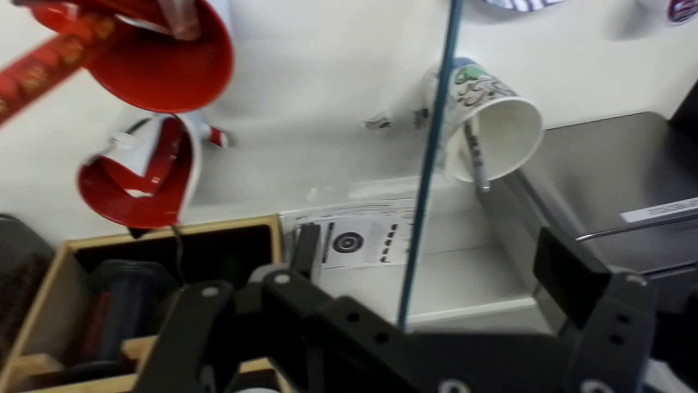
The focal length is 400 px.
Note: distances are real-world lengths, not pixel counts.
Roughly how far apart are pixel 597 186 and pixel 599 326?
1.307ft

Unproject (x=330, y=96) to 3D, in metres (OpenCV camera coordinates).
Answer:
(-0.022, -0.104, 0.413)

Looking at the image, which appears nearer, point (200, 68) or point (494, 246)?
point (200, 68)

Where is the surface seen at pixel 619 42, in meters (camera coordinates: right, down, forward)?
(0.286, -0.166, 0.428)

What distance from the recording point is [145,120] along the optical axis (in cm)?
32.8

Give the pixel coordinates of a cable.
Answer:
[429,159]

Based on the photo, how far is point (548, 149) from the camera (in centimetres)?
47.3

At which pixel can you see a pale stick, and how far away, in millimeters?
(474, 147), 372 millimeters

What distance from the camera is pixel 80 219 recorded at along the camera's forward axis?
46.3cm

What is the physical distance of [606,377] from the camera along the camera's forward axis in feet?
0.232

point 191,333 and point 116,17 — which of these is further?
point 116,17

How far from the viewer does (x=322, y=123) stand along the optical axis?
1.420 feet

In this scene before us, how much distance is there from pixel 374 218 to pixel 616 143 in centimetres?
30.3

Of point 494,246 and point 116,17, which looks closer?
point 116,17

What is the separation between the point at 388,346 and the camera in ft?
0.267

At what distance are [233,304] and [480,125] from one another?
33.7 cm

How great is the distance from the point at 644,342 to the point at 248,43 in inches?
14.15

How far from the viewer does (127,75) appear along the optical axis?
26.9 cm

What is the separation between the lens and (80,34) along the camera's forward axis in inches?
8.86
